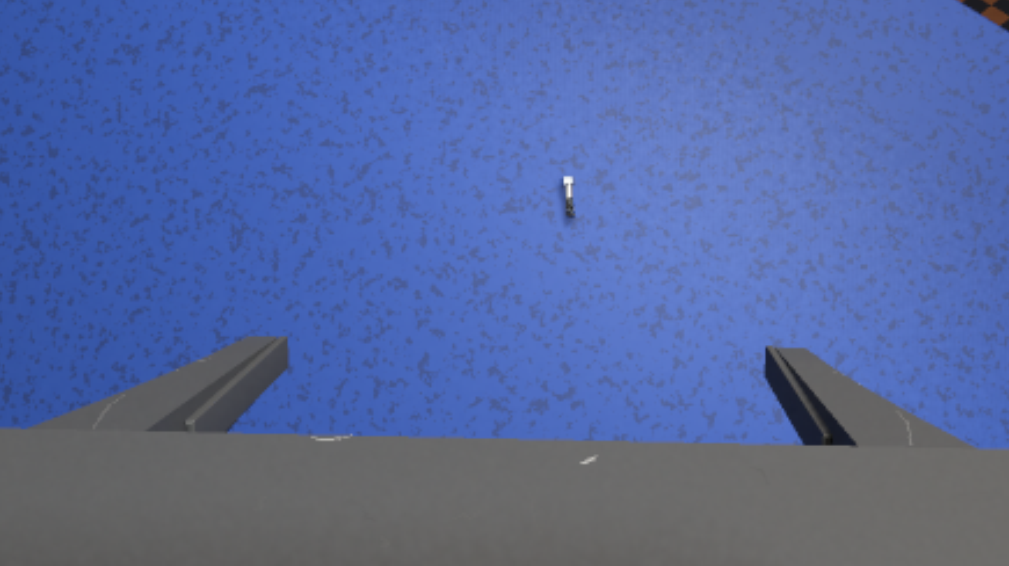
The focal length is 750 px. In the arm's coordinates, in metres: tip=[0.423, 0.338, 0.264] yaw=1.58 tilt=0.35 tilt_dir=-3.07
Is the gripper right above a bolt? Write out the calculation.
Bolt: pixel (569, 196)
Where the gripper would land: (567, 344)
Offset right in the picture ≈ 0.000 m
Offset up in the picture ≈ 0.068 m
Picture right, in the arm's axes = (cos(yaw), sin(yaw)) = (cos(1.58), sin(1.58)) = (-0.009, 1.000)
Picture up, in the arm's axes = (-sin(yaw), cos(yaw)) = (-1.000, -0.009)
Move = offset right * picture right + offset up * picture up = 0.000 * (-0.009, 1.000) + 0.068 * (-1.000, -0.009) = (-0.068, -0.001) m
Target = tip + move = (0.423, 0.338) + (-0.068, -0.001) = (0.355, 0.337) m
Length of the move = sqrt((-0.068)^2 + (-0.001)^2) = 0.068 m
Lined up (within 0.02 m)? 0.068 >= 0.02, so no
